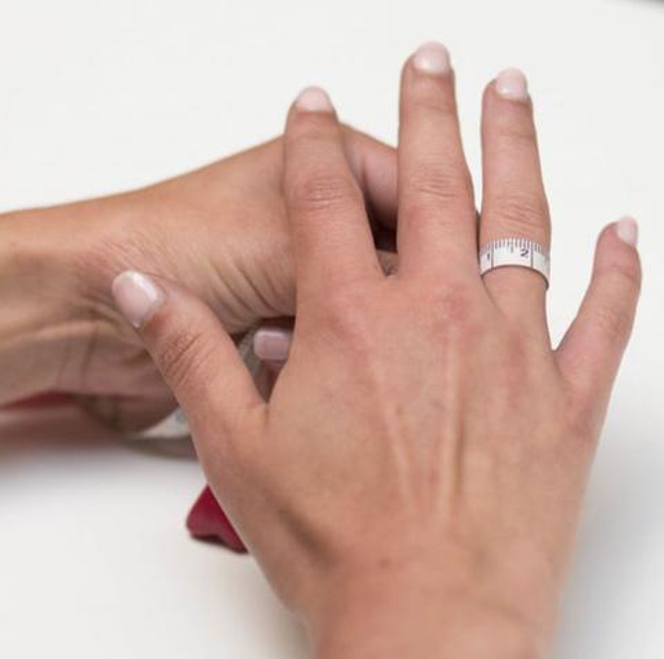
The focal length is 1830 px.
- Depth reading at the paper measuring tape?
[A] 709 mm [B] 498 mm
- [B]
